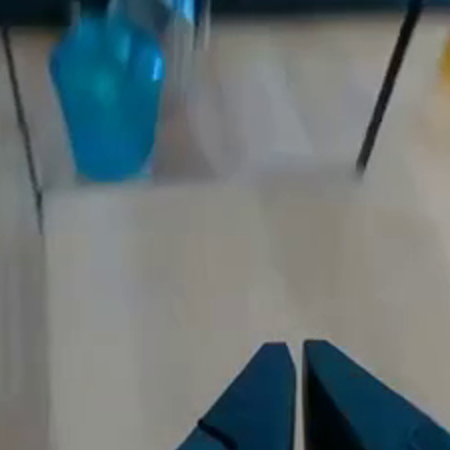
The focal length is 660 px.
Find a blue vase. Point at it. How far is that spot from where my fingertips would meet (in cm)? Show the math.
Where the fingertips would meet: pixel (298, 371), depth: about 10.9 cm
Blue vase: pixel (109, 59), depth: about 40.1 cm
Ahead = object depth - fingertip depth = 40.1 - 10.9 = 29.2 cm
Right of the fingertips: about -8.8 cm
Down from the fingertips: about -14.2 cm
Total distance = sqrt(ahead^2 + right^2 + down^2) = sqrt(29.2^2 + (-8.8)^2 + (-14.2)^2) = 33.6 cm
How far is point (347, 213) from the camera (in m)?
0.395
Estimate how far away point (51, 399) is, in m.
0.307
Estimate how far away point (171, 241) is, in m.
0.368
